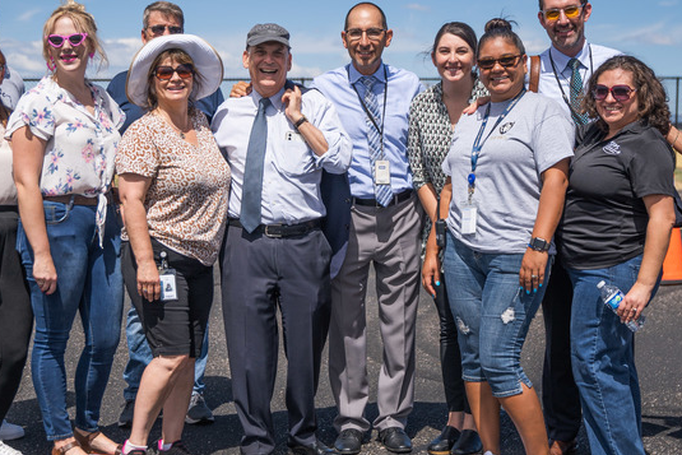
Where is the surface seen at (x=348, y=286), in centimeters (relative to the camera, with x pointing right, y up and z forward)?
(4, -29, 470)

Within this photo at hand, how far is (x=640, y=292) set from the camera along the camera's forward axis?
12.1 ft

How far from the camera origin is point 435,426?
16.5ft

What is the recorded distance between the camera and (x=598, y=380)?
151 inches

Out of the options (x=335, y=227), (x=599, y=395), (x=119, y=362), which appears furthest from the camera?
(x=119, y=362)

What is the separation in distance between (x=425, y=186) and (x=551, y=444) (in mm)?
1380

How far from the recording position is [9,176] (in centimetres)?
408

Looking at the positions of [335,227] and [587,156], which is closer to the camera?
[587,156]

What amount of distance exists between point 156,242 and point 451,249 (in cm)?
130

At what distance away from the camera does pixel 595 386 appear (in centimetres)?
385

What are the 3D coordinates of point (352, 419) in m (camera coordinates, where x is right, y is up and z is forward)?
(0.06, -0.97, 4.70)

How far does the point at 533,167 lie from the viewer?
12.6ft

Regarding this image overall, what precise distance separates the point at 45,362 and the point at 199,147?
117cm

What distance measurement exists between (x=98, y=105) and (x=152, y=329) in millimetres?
1036

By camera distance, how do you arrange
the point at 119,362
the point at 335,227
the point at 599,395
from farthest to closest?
the point at 119,362 > the point at 335,227 > the point at 599,395

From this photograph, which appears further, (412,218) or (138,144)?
(412,218)

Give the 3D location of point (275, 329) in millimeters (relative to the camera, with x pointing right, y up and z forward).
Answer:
(-306, -482, 4430)

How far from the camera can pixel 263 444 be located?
4.29 m

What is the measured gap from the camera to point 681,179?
21.6 m

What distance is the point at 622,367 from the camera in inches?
154

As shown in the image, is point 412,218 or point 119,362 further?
point 119,362

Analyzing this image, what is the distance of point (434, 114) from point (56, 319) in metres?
1.99

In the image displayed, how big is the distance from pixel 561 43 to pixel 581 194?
3.27 ft
